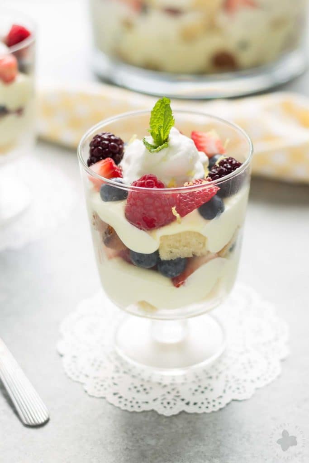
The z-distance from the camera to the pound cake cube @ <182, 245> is 464 mm.
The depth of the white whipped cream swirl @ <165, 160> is 473 mm.
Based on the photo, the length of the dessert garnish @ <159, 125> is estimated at 28 mm.
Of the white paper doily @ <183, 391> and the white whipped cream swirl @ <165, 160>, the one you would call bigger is the white paper doily.
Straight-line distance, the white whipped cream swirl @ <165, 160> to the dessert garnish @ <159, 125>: 19 mm.
